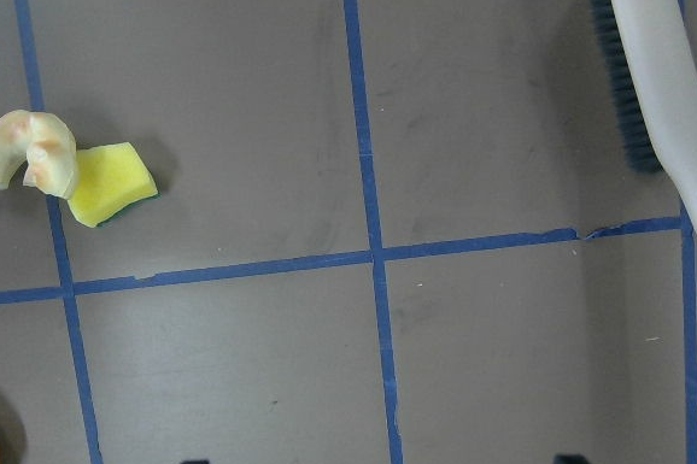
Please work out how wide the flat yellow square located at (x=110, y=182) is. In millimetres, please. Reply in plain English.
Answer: The width across the flat yellow square located at (x=110, y=182) works out to 58 mm.
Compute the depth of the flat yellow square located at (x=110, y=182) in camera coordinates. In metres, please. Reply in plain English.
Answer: The flat yellow square located at (x=110, y=182) is at a depth of 0.405 m.
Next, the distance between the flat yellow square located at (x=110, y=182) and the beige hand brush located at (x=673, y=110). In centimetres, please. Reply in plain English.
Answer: Measured in 3D, the distance from the flat yellow square located at (x=110, y=182) to the beige hand brush located at (x=673, y=110) is 38.9 cm.
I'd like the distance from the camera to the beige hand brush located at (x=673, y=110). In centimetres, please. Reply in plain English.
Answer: Measured from the camera, the beige hand brush located at (x=673, y=110) is 36.3 cm away.
